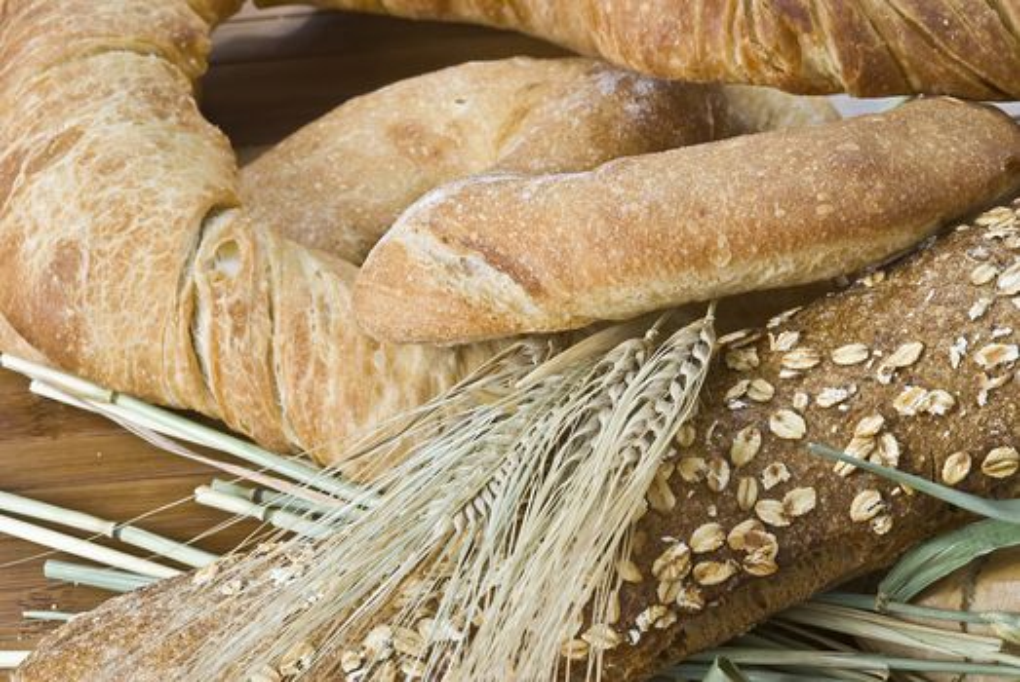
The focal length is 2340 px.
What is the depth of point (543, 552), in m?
0.59
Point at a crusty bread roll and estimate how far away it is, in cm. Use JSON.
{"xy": [486, 135], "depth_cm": 74.7}
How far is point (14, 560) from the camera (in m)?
0.69
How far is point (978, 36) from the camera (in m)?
0.65
